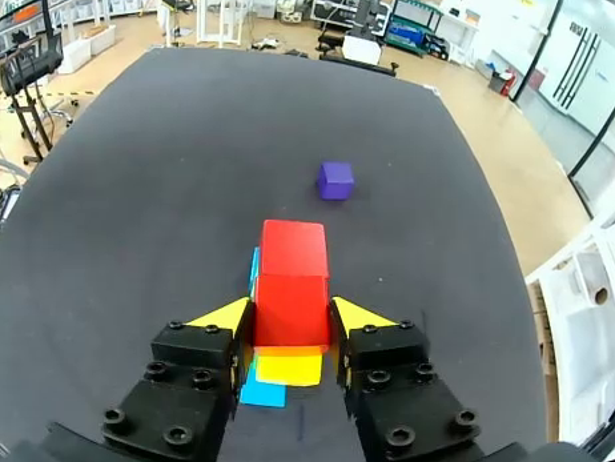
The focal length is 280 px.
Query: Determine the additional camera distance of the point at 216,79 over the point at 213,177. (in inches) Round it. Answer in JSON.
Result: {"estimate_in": 5}
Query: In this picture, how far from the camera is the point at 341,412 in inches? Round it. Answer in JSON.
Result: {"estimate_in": 8}
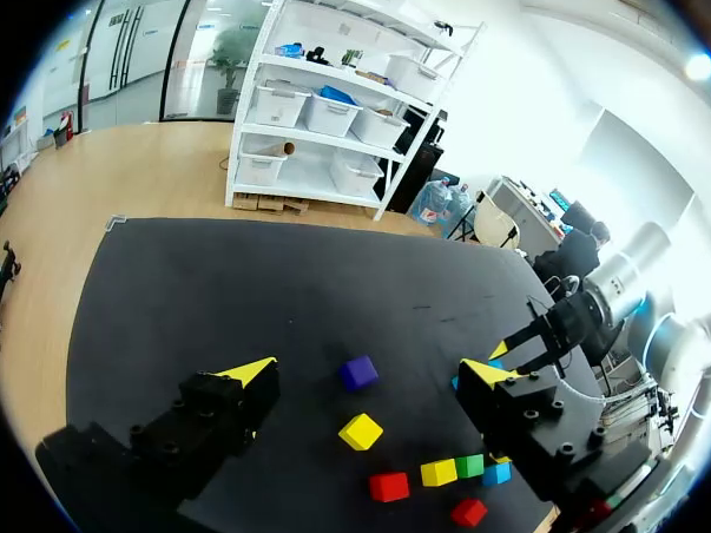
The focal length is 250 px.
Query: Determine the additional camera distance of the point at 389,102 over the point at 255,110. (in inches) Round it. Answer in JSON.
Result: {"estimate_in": 19}
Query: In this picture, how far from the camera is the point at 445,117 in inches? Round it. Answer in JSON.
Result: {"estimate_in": 67}
